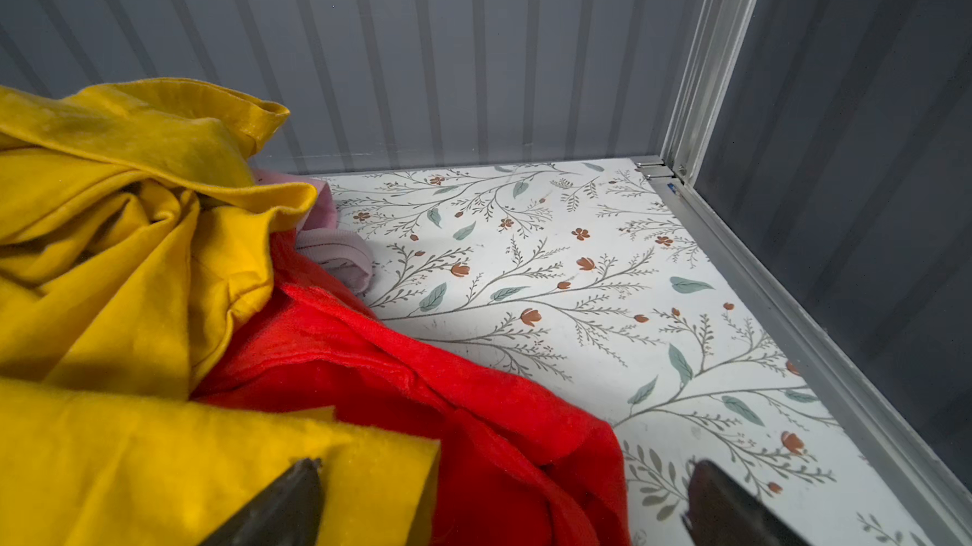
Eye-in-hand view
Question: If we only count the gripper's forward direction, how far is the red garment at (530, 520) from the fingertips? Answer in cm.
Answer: Estimated 1.8 centimeters.

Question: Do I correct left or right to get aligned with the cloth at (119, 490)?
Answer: For the cloth at (119, 490), it's left.

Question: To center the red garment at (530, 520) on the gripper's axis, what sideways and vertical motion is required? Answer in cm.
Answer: To center the red garment at (530, 520) on the tool axis, the gripper moves 0.9 centimeters to the right and 4.6 centimeters down.

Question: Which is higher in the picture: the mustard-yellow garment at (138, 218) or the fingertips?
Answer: In the picture, the mustard-yellow garment at (138, 218) appears higher than the fingertips.

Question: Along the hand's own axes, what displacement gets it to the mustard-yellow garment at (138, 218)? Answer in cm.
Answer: Move 14.7 centimeters to the left, 3.7 centimeters up and 8.1 centimeters forward.

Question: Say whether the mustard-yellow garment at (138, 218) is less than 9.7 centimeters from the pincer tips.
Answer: No.

